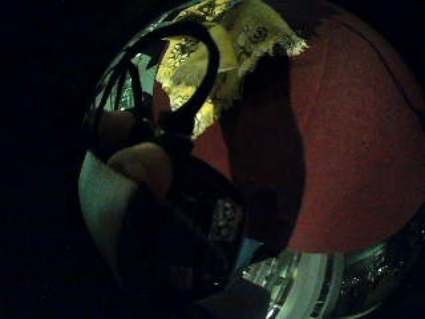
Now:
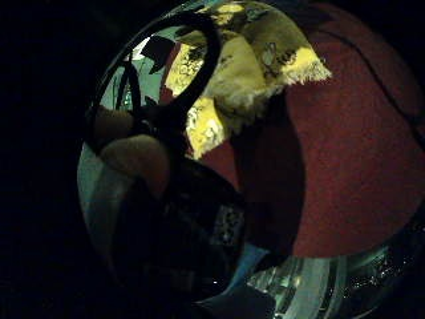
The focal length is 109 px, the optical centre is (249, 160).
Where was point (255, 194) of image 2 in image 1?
[240, 182]
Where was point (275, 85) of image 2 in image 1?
[248, 63]
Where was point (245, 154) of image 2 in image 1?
[227, 140]
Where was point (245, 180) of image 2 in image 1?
[229, 167]
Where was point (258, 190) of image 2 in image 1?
[242, 178]
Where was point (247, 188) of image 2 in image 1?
[232, 175]
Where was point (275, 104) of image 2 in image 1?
[253, 84]
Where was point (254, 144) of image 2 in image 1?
[234, 128]
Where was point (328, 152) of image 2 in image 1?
[314, 132]
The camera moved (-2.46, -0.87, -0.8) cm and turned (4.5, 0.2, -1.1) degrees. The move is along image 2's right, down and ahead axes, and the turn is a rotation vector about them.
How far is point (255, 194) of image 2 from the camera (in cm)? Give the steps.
Same point in image 1: (240, 182)
Lens distortion: small
With the camera's turn undone = (240, 182) rotated by (-4.5, -0.2, 1.1) degrees = (239, 191)
Shift in x = 239 - 255 = -16 px
Pixels from centre = 239 - 249 = -10 px
Depth = (focal length * move right - pixels from centre * move ahead) / shift = (109 * (-2.46) - (-10) * (-0.8)) / (-16) = (-268.14 - 8) / (-16) = -276.14 / (-16) = 17.3 cm
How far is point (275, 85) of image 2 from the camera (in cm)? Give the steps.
Same point in image 1: (248, 63)
Lens distortion: too large to triangulate
Depth ≈ 8.2 cm
